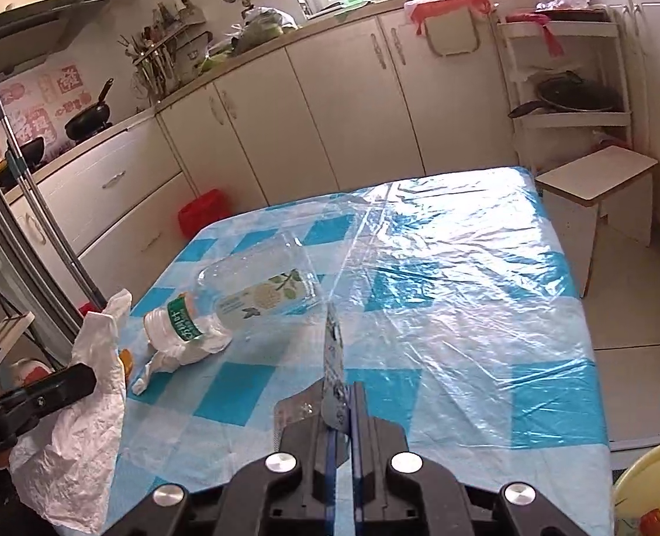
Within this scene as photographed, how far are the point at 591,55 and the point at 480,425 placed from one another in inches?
49.14

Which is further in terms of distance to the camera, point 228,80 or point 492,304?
point 228,80

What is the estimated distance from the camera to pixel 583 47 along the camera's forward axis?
76.9cm

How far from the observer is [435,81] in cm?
107.8

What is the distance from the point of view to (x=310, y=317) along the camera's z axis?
0.959 feet

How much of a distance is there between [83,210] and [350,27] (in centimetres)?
117.9

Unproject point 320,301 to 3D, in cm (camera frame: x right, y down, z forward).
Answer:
(-0.8, 2.8, 30.5)

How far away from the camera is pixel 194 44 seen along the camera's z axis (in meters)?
1.635

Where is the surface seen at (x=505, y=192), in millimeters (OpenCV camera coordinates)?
(185, -84, 345)

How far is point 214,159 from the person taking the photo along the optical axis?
1.551 m

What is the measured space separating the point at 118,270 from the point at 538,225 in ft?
4.710

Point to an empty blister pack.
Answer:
(332, 358)

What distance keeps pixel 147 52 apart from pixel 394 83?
59.85 inches

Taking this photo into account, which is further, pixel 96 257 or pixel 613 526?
pixel 96 257

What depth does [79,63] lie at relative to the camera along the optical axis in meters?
1.480

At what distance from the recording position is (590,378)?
150 millimetres

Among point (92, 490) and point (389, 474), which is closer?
point (389, 474)

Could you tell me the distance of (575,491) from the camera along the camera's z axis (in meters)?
0.107
